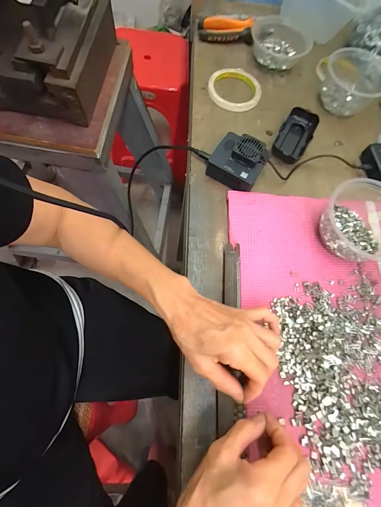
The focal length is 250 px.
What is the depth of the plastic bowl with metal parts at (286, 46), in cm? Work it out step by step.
Edges: (252, 43), (313, 43)
Real span ≈ 11.9 cm
Span in the image = 313 − 252 = 61 px
Depth = focal length × real span / span in the image = 250 × 11.9 / 61 = 48.8 cm
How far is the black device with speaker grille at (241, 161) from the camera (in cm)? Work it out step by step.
Edges: (251, 136), (223, 184)
Real span ≈ 8.7 cm
Span in the image = √((251 − 223)² + (184 − 136)²) = 56 px
Depth = focal length × real span / span in the image = 250 × 8.7 / 56 = 38.8 cm
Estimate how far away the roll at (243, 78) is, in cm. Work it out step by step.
Edges: (207, 90), (261, 90)
Real span ≈ 10.0 cm
Span in the image = 261 − 207 = 54 px
Depth = focal length × real span / span in the image = 250 × 10.0 / 54 = 46.3 cm
